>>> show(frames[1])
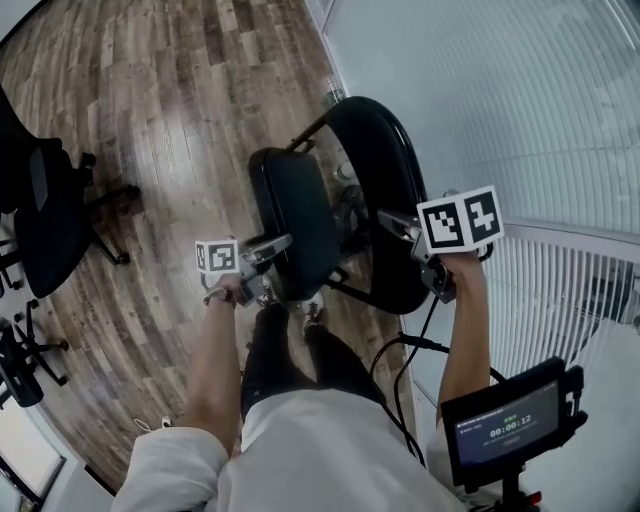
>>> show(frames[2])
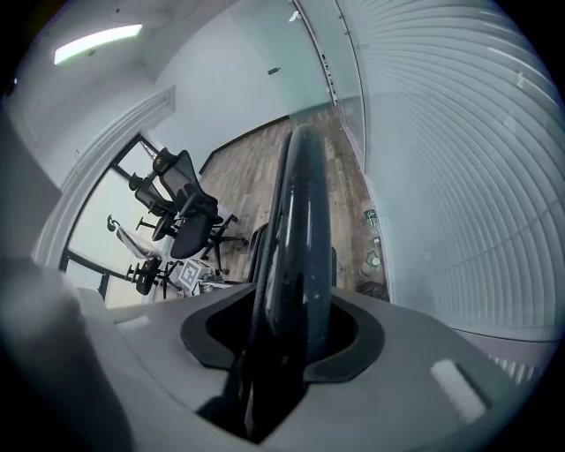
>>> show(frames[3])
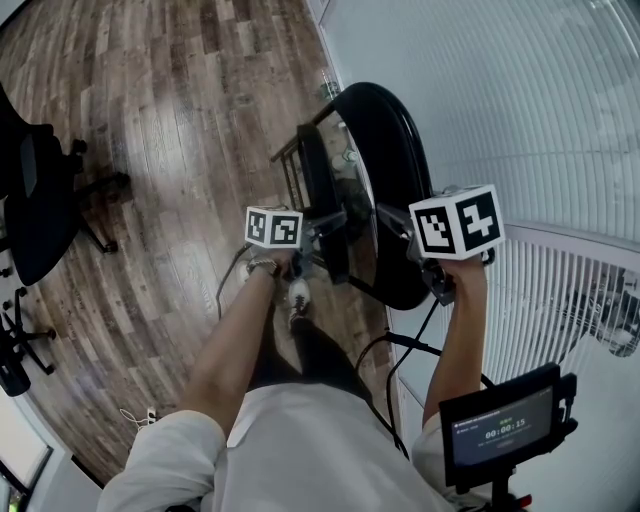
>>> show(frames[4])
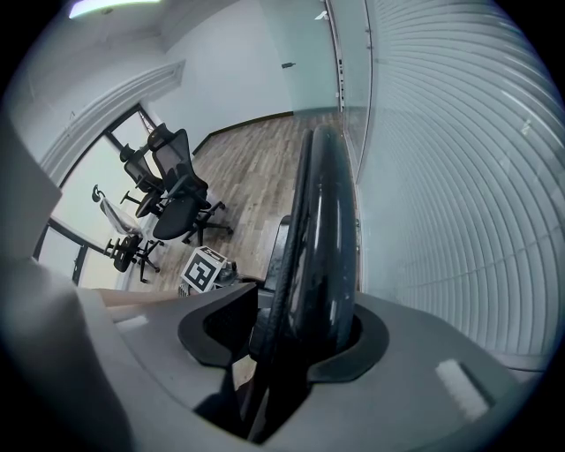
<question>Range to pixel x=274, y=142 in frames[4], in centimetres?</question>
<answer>Pixel x=274, y=142 in frames[4] sits about 175.6 centimetres away.</answer>
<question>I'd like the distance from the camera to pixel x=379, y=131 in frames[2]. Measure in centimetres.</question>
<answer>51.7 centimetres from the camera.</answer>
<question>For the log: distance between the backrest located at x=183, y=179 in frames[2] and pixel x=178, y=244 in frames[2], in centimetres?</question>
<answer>About 53.1 centimetres apart.</answer>
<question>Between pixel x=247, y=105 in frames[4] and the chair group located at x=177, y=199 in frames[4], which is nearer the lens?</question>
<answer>It looks like the chair group located at x=177, y=199 in frames[4] is nearer.</answer>
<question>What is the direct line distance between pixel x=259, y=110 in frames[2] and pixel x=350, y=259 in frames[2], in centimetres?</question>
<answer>It's about 270.7 centimetres.</answer>
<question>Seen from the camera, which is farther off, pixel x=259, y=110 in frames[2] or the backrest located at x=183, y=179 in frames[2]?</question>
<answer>Pixel x=259, y=110 in frames[2] is the farther one.</answer>
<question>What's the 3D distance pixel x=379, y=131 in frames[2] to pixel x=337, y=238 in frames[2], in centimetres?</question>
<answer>~72.6 centimetres</answer>
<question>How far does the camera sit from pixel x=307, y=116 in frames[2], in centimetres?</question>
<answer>191.5 centimetres, roughly.</answer>
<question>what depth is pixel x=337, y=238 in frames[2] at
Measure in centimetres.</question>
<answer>That's 93.7 centimetres.</answer>
